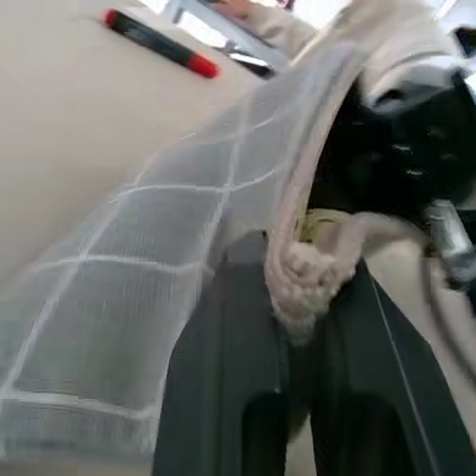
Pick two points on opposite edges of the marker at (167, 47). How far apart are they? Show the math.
Physical size ~ 13.5 cm
Opposite edges: (106, 15), (217, 74)
Apparent size = sqrt((217 - 106)**2 + (74 - 15)**2) = 126 px
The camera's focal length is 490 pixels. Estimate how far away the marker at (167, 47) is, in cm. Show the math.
Depth = focal length * physical size / apparent size = 490 * 13.5 / 126 = 52.5 cm
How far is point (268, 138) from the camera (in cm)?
13.7
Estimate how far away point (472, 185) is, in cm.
16.4
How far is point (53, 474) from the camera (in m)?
0.106
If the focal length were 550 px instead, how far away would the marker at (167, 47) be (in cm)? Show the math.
Depth = focal length * physical size / apparent size = 550 * 13.5 / 126 = 58.9 cm
